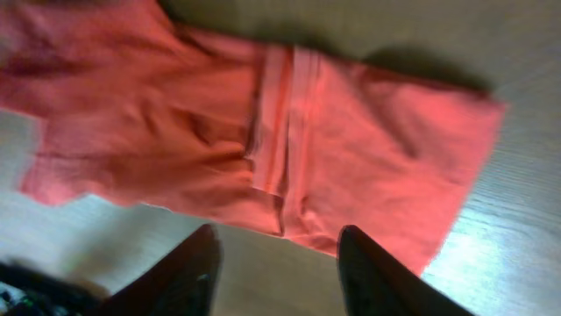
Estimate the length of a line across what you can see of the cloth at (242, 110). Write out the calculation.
Actual size ≈ 17.5 cm
Endpoints: (221, 222), (255, 43)
Apparent size = √((255 - 221)² + (222 - 43)²) = 182 px
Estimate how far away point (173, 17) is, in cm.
24.6
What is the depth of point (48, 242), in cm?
43.0
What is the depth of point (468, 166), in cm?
18.9
